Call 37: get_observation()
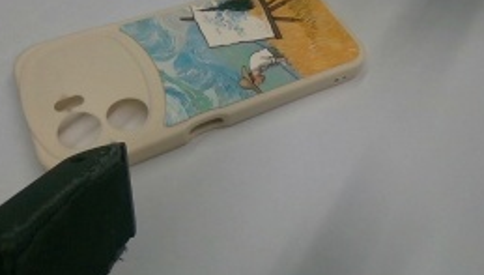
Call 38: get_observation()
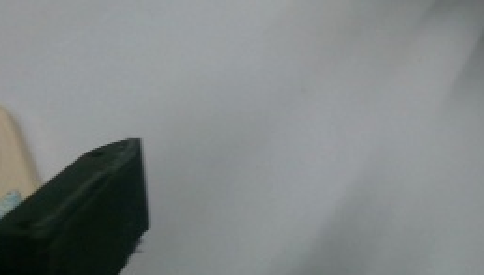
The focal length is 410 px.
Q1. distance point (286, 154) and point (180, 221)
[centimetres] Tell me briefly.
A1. In the real scene, point (286, 154) and point (180, 221) are separated by 5.6 cm, point to point.

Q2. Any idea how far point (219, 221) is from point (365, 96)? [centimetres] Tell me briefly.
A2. In the real scene, point (219, 221) and point (365, 96) are separated by 10.1 cm, point to point.

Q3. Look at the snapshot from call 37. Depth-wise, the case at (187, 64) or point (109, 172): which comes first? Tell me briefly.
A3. Checking the case at (187, 64) against point (109, 172), the one with less depth is point (109, 172).

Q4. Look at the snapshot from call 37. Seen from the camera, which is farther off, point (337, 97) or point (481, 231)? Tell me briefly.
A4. Between point (337, 97) and point (481, 231), the more distant from the lens is point (337, 97).

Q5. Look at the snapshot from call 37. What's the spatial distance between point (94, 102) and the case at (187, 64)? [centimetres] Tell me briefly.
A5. The case at (187, 64) lies at a distance from point (94, 102) of about 4.8 cm.

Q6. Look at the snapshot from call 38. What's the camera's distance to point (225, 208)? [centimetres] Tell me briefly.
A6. Relative to the camera, point (225, 208) sits at a depth of 17.4 cm.

